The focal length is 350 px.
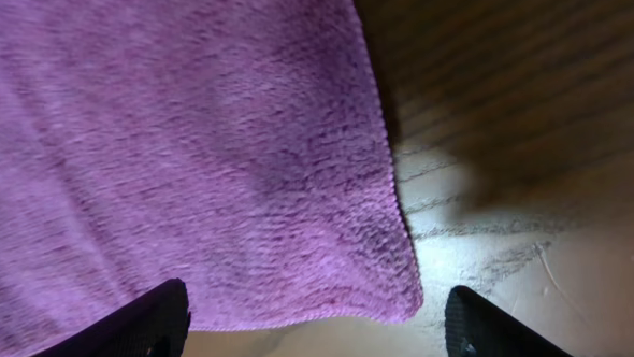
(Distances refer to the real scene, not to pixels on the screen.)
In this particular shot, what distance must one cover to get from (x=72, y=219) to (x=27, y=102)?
0.186ft

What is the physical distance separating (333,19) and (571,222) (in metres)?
0.088

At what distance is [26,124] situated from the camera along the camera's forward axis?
0.504 ft

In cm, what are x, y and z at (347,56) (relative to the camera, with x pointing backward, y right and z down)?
(-10.0, 0.9, -3.5)

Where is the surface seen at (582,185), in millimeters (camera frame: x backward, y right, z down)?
(-94, 72, 2)

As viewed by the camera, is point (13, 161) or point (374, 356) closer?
point (374, 356)

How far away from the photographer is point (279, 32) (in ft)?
0.343

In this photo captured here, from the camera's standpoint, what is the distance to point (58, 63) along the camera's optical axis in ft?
0.444

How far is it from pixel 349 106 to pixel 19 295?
0.238m

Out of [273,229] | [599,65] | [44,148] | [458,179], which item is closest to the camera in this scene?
[599,65]

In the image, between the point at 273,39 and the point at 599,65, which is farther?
the point at 273,39

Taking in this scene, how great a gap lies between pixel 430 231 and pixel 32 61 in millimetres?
166

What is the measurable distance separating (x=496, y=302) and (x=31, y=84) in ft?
0.650

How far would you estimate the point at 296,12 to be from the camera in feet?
0.330

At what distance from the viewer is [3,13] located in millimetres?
134

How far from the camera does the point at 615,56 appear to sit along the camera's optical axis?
3.22 inches

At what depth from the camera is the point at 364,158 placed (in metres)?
0.107

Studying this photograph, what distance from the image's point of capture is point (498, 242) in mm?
107

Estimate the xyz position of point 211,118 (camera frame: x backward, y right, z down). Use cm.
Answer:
(-12.3, -3.7, -2.1)

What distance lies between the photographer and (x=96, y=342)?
0.197ft

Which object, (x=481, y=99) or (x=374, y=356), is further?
(x=374, y=356)

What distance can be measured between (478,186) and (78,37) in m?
0.148

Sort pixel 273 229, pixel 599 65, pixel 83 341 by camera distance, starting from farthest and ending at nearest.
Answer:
pixel 273 229 > pixel 599 65 > pixel 83 341
